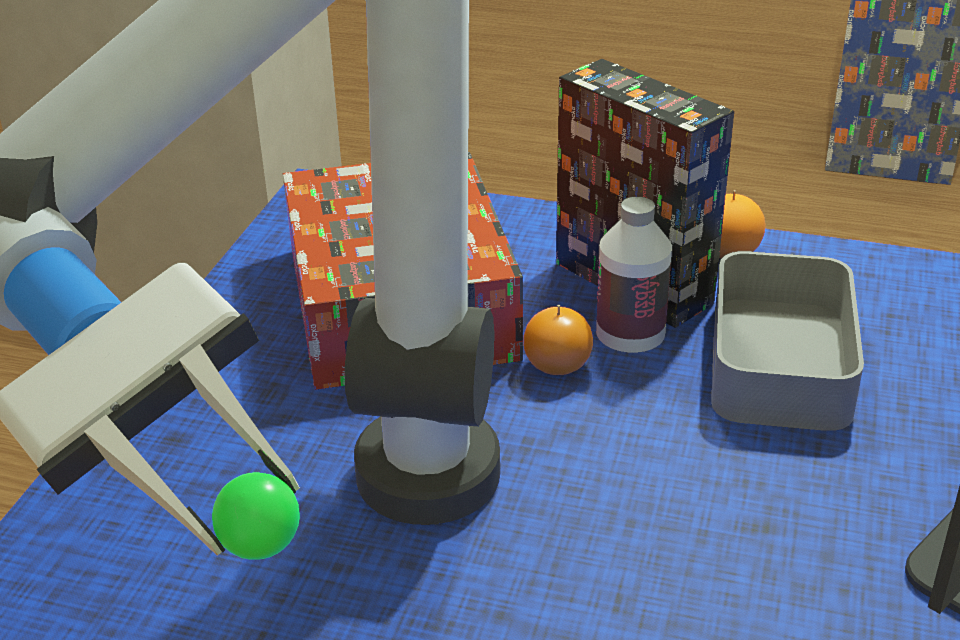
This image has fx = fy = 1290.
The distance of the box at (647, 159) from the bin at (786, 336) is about 220 millimetres.
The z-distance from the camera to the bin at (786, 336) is 1229 millimetres.
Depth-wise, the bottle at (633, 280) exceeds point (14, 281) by 438 millimetres.
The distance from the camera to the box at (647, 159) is 1181 millimetres.
